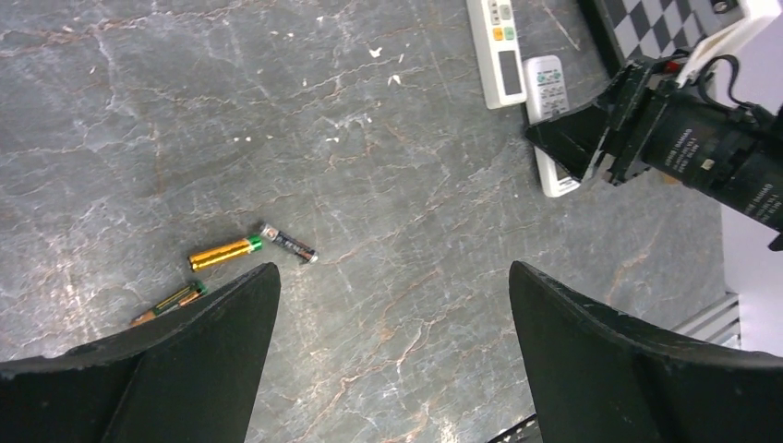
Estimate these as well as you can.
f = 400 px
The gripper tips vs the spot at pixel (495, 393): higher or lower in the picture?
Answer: Higher.
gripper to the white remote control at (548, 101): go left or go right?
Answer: Right.
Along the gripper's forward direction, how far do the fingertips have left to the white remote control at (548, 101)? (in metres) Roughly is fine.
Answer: 0.24 metres.
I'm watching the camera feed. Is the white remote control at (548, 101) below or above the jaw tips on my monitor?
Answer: Above.
